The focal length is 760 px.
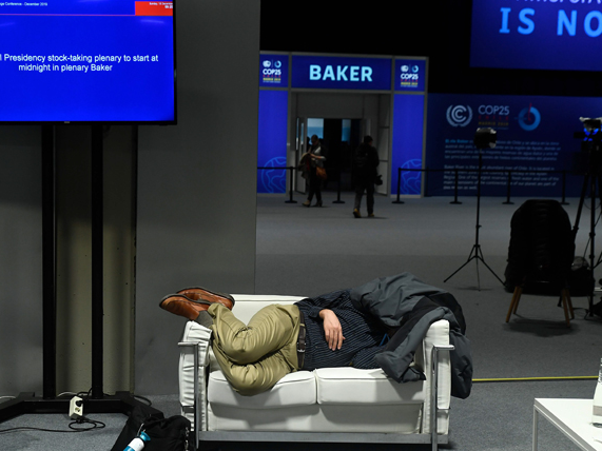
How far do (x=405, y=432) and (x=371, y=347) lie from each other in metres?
0.45

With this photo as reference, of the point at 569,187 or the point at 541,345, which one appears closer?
the point at 541,345

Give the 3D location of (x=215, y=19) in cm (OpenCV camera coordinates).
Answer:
(-48, -116, 430)

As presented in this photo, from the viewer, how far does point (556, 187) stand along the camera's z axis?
724 inches

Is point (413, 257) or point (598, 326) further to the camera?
point (413, 257)

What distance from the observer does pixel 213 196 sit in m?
4.39

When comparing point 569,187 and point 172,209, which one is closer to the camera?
point 172,209

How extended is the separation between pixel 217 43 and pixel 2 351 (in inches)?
83.3

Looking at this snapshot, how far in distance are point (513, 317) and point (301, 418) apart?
3753 mm

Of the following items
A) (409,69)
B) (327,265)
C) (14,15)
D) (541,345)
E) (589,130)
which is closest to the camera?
(14,15)

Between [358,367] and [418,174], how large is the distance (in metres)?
14.5

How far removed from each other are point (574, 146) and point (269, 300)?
16.1m

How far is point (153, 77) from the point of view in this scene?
392cm

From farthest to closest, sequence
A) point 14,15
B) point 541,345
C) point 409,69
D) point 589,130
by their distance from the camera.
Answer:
point 409,69 > point 589,130 > point 541,345 > point 14,15

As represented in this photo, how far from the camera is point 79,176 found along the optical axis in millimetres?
4264

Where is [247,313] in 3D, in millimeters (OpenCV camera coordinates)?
(-291, 476, 4101)

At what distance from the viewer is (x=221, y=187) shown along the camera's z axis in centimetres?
439

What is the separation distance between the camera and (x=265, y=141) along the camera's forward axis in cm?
1735

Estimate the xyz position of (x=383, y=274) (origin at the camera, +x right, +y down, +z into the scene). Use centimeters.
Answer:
(91, 54, 839)

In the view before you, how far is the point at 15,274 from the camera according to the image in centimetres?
422

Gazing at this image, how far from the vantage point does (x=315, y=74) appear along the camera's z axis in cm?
1733

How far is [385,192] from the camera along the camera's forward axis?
18.2 meters

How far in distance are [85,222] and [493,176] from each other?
15130mm
